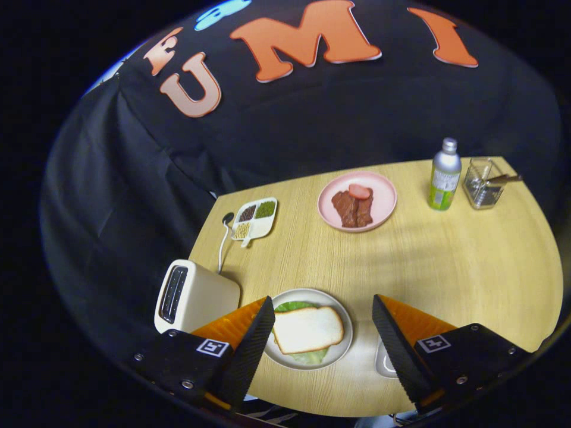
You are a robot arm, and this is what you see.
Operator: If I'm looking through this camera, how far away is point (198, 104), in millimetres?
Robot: roughly 629 millimetres
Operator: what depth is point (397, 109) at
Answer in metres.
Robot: roughly 0.431 metres
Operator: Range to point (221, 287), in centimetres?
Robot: roughly 40.4 centimetres
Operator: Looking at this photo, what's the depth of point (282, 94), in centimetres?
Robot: roughly 52.1 centimetres
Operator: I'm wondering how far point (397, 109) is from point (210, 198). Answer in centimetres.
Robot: roughly 106.5 centimetres
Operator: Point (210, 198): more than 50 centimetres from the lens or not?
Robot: yes
